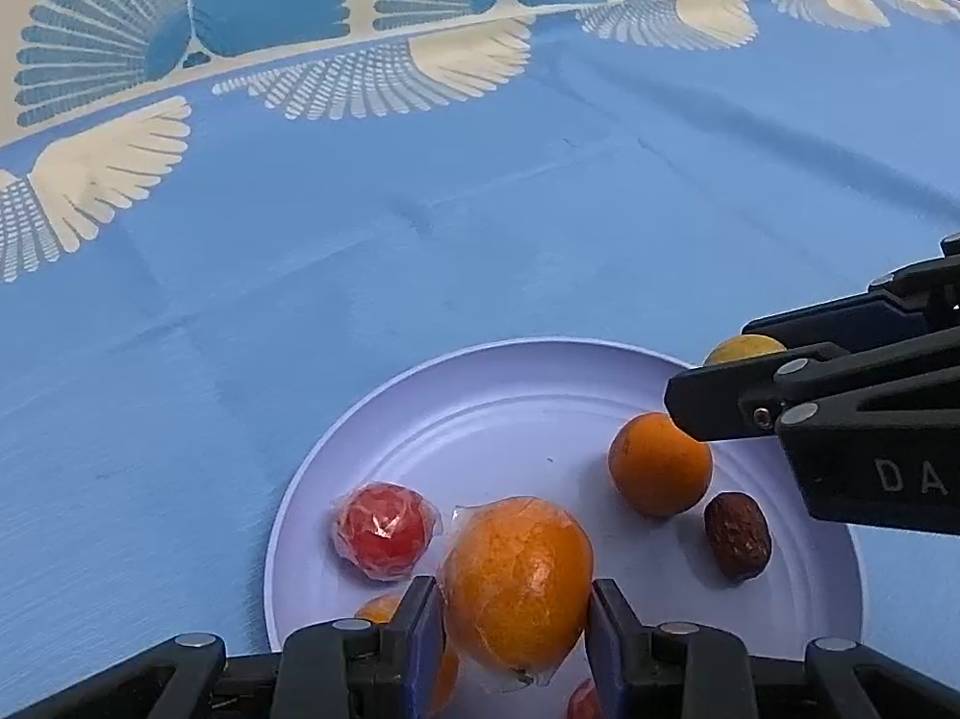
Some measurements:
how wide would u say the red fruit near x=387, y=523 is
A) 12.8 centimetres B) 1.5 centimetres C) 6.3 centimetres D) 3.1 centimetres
D
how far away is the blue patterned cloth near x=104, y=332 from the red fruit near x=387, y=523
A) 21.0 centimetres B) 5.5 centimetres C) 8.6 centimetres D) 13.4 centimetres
A
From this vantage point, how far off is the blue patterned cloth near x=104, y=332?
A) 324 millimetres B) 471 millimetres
A
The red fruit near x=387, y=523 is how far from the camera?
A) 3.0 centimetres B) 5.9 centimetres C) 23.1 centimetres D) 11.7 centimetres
C
